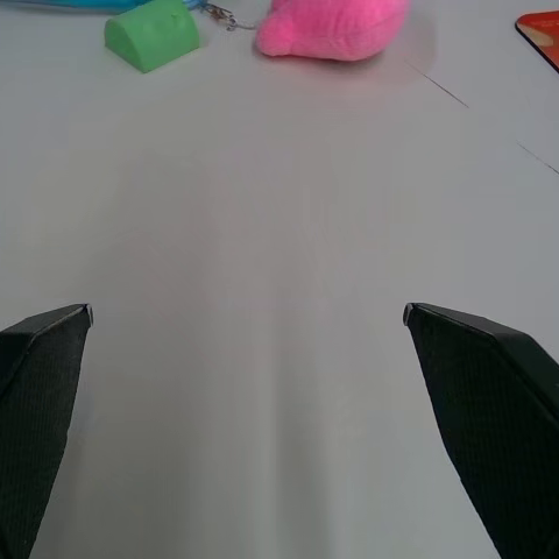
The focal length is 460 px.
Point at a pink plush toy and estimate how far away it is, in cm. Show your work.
Pixel: (338, 29)
Opposite edges: (259, 30), (397, 30)
Span in pixels = 397 - 259 = 138 px
Actual span ≈ 9.4 cm
Distance from the camera = focal length * actual span / span in pixels = 460 * 9.4 / 138 = 31.3 cm
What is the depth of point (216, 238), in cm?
23.2
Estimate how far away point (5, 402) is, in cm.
6.2
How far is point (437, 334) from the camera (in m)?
0.090
